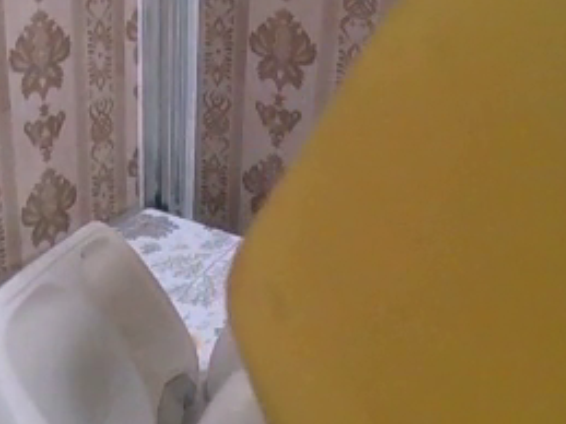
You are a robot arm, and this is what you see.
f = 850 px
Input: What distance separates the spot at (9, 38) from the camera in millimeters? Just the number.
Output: 658
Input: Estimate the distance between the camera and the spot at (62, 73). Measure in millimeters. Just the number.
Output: 718
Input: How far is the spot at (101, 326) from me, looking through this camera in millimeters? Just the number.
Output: 71
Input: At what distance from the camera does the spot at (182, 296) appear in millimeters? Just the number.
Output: 668
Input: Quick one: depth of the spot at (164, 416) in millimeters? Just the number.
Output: 72
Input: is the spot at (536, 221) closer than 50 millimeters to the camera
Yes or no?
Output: yes
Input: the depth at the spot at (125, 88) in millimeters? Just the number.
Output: 798
